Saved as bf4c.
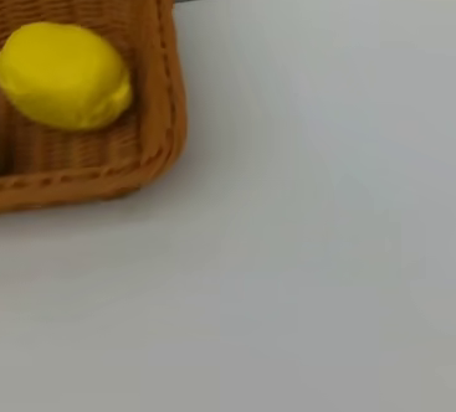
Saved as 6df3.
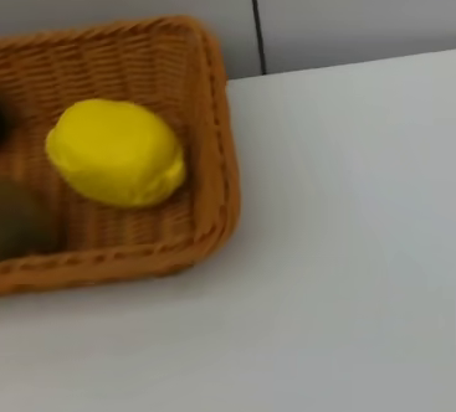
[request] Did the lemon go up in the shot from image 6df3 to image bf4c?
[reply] yes
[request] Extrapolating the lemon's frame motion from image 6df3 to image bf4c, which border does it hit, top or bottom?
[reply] top
